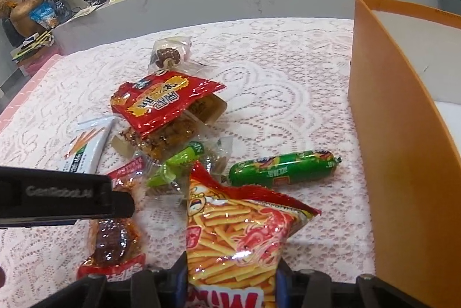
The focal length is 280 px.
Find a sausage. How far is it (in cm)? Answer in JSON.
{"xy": [284, 168], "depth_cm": 20.5}
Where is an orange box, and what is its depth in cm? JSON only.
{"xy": [417, 180], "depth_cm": 10.9}
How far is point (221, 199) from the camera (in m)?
0.135
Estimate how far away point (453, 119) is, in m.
0.226
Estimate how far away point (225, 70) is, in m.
0.336
